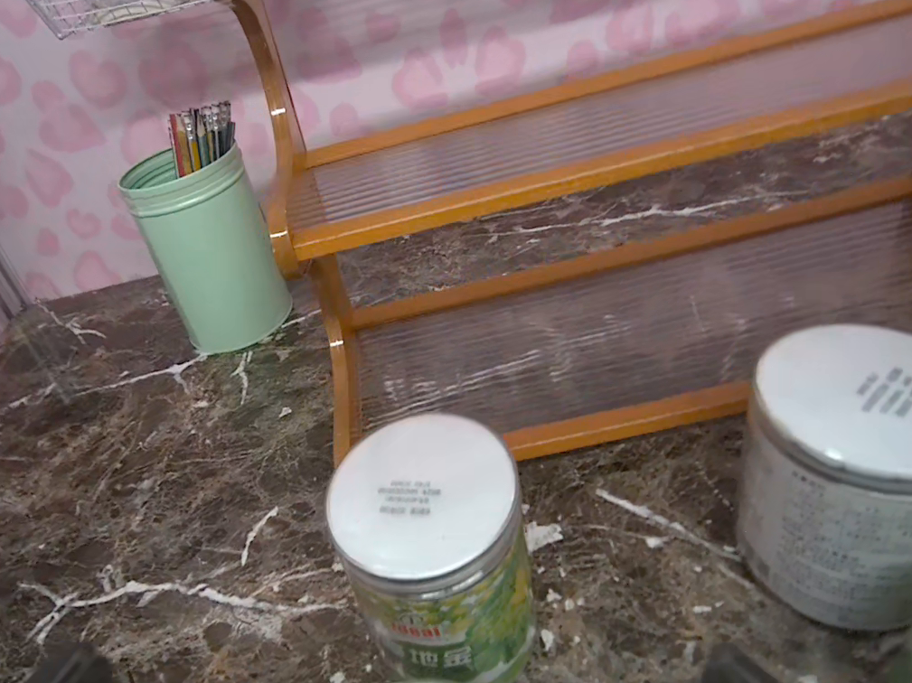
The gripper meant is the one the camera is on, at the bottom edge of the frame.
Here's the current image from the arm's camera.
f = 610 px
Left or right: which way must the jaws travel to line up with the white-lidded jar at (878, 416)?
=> right
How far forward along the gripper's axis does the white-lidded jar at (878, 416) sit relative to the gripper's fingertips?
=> about 133 mm
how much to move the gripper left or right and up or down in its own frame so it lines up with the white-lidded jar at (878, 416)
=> 186 mm right, 46 mm down
